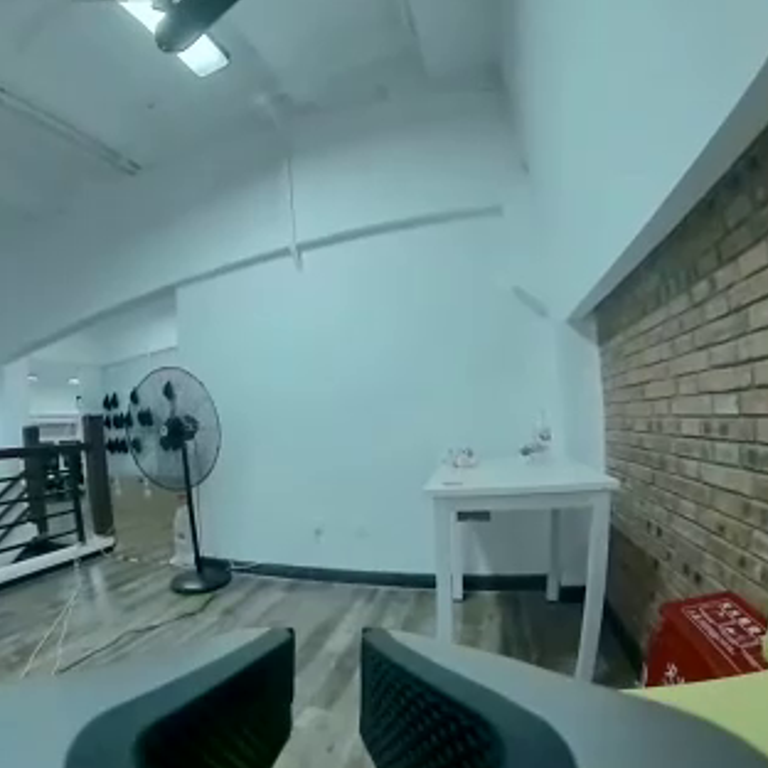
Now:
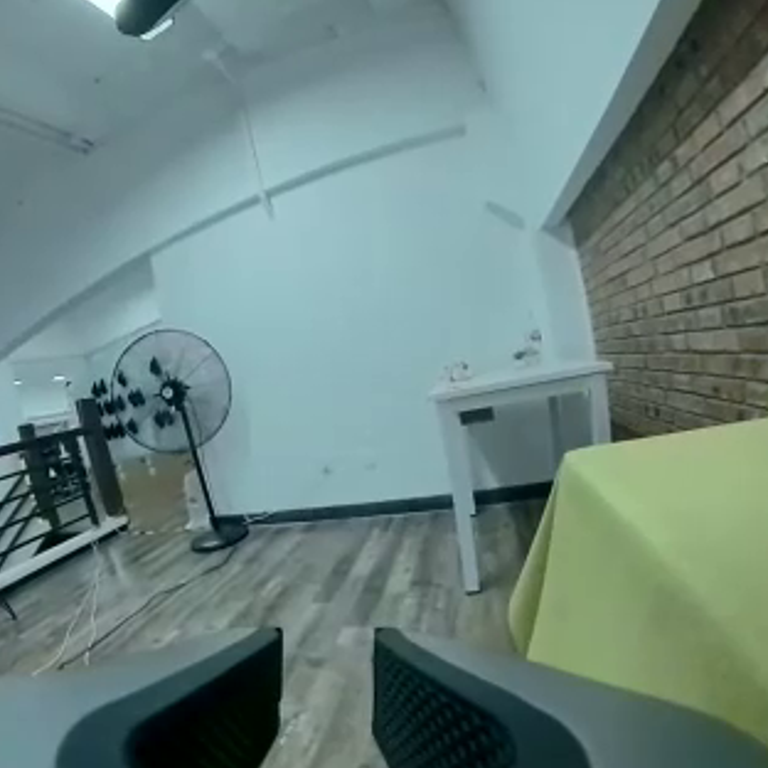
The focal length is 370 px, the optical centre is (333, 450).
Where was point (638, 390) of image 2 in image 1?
[643, 503]
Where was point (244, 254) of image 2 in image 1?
[268, 304]
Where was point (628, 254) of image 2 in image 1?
[651, 365]
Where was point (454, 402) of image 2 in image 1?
[451, 500]
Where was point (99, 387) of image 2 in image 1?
[110, 400]
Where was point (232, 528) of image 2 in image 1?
[215, 572]
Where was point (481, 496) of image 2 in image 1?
[470, 580]
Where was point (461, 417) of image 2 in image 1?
[457, 514]
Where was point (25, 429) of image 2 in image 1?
[30, 431]
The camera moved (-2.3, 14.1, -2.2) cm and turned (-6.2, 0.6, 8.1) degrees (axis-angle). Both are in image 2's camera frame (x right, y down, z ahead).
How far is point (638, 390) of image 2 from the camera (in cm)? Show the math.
Match in image 1: (643, 503)
Lens distortion: too large to triangulate
Depth ~ 118.7 cm
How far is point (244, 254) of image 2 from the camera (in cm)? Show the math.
Match in image 1: (268, 304)
Lens distortion: too large to triangulate
Depth ~ 219.0 cm
